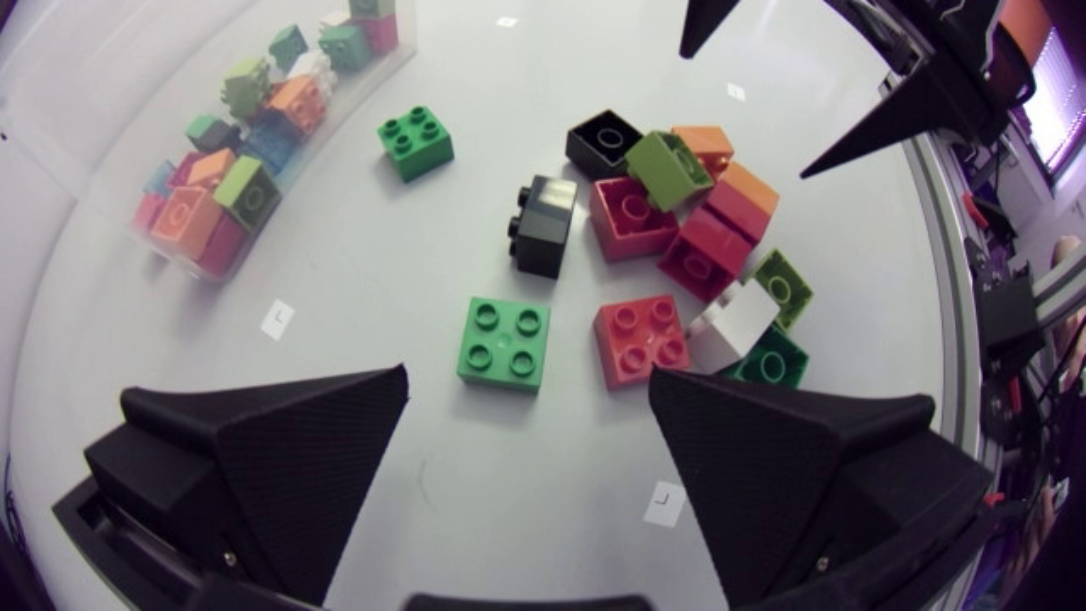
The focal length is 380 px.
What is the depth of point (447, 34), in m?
0.265
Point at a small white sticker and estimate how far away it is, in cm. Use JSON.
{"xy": [669, 494], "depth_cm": 13.4}
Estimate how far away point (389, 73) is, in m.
0.237
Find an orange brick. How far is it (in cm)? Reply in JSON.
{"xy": [299, 100], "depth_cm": 17.0}
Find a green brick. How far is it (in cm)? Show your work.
Location: (503, 347)
Endpoints: (464, 337), (546, 350)
Span in the image = sqrt((546 - 464)^2 + (350 - 337)^2) = 83 px
Physical span: about 3.1 cm
Depth = focal length * physical span / span in the image = 380 * 3.1 / 83 = 14.2 cm
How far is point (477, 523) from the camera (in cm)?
12.9
